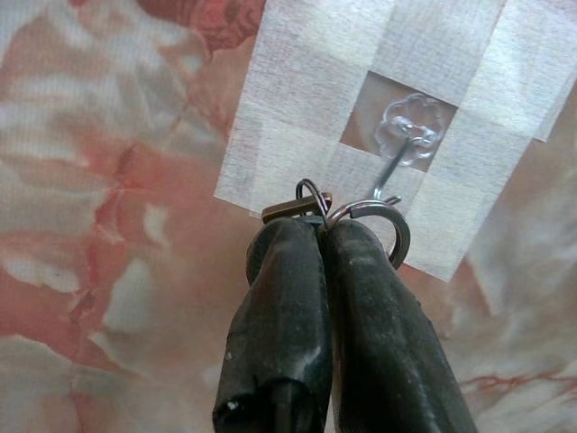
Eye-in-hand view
Does the camera see the surface at (417, 318) at a greater distance than the surface at (19, 409)? Reply YES or NO.
=> NO
What distance is the surface at (53, 32) from the camera at (centimetres)? Just the number.
=> 10.8
Can you tell how far the surface at (488, 55) is from the camera (centimetres)? Just the number.
=> 11.9
What is the distance between the camera and the surface at (458, 118) (centimetres)? Just the number.
=> 12.6
